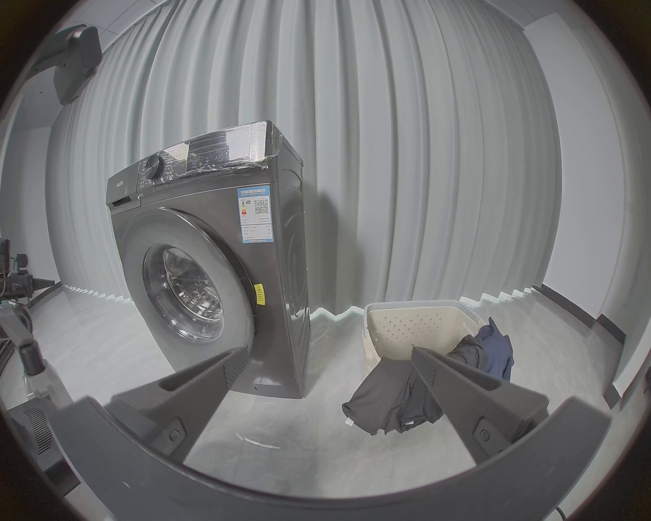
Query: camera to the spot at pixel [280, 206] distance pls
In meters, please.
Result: Close to 0.353 meters.
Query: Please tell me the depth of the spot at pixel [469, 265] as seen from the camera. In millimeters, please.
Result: Somewhere near 965 millimeters.
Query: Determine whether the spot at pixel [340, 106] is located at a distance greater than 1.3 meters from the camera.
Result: Nope.
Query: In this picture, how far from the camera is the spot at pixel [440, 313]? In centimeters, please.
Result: It's about 56.8 centimeters away.
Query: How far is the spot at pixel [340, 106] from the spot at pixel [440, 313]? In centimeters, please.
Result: Roughly 98.2 centimeters.
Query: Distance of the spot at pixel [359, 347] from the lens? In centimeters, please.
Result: It's 81.9 centimeters away.
